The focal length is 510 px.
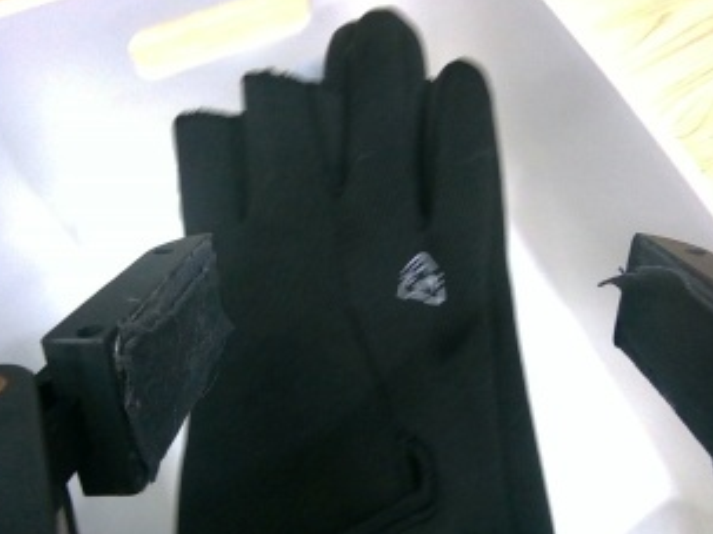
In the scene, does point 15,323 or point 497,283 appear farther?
point 497,283

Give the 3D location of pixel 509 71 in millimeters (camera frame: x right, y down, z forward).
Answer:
(63, -80, 207)

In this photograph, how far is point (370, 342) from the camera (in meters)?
0.213

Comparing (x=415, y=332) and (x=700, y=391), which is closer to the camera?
(x=700, y=391)

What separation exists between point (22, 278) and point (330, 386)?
12.0 cm

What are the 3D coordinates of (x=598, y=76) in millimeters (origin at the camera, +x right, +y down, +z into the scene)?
(82, -65, 169)

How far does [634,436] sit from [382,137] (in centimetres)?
17.4

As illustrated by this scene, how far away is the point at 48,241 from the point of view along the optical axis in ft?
0.713

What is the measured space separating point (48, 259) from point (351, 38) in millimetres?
162

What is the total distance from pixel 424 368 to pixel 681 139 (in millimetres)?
196

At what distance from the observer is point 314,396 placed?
204 mm

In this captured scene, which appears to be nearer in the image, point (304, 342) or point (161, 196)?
point (304, 342)

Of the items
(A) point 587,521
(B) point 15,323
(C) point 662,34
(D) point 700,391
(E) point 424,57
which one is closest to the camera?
(D) point 700,391

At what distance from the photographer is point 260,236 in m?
0.225

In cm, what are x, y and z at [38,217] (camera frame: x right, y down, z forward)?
(-12.7, -2.0, 21.3)

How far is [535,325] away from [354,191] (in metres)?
0.103

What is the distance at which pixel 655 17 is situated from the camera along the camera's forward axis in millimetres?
300

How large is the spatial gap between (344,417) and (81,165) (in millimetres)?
152

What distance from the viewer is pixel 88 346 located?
6.5 centimetres

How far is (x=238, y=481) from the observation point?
0.630 feet

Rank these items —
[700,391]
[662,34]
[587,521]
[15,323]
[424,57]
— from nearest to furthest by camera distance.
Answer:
[700,391] < [15,323] < [587,521] < [424,57] < [662,34]

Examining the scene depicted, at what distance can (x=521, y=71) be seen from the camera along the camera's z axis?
0.201 m

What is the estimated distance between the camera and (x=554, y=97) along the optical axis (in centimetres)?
19.3
